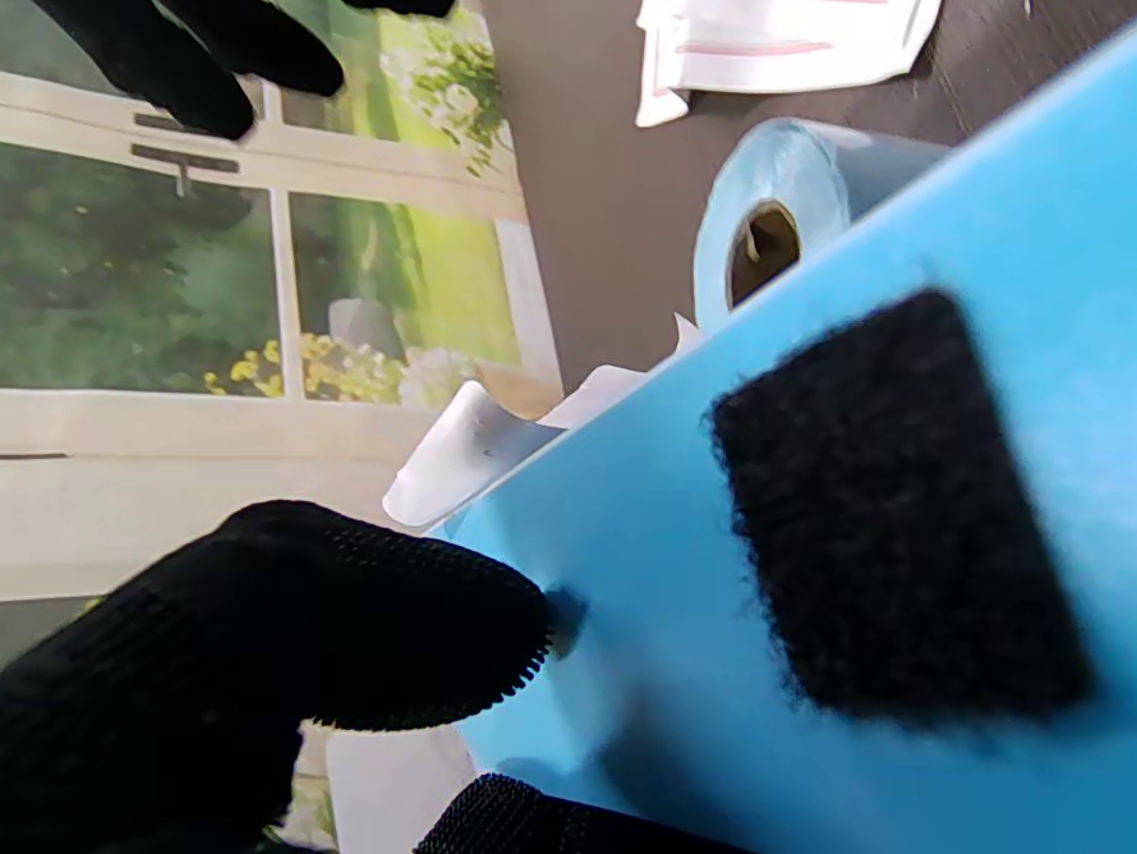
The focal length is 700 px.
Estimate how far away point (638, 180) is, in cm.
43.3
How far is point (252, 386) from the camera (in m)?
0.468
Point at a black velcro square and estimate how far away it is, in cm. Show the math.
Pixel: (896, 514)
Endpoints: (818, 338), (959, 724)
Size in pixels = √((959 − 818)² + (724 − 338)²) = 411 px
Real size ≈ 3.3 cm
Depth = focal length × real size ÷ size in pixels = 700 × 3.3 ÷ 411 = 5.6 cm
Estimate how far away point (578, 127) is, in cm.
52.2
